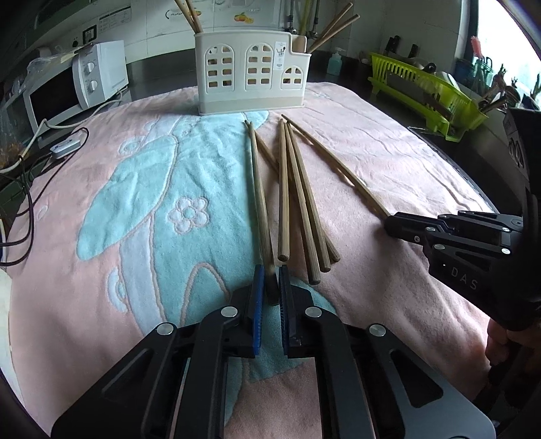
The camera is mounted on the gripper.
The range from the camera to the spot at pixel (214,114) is 11.9 inches.
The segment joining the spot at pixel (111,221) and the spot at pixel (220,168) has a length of 4.8 inches.
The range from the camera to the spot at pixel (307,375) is 3.7 inches.
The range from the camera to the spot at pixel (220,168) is 8.1 inches.
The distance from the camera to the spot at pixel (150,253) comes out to 5.4 inches.
